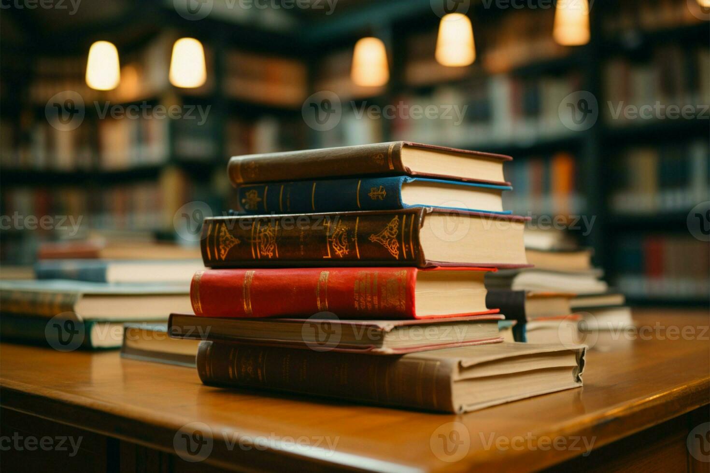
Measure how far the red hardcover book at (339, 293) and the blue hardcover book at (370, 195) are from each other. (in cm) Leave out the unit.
7.5
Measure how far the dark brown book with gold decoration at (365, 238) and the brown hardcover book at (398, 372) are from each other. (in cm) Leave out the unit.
10.5
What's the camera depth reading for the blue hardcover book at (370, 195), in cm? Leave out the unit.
76.5
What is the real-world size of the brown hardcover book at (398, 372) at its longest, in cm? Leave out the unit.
26.1
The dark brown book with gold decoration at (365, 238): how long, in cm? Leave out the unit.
23.7
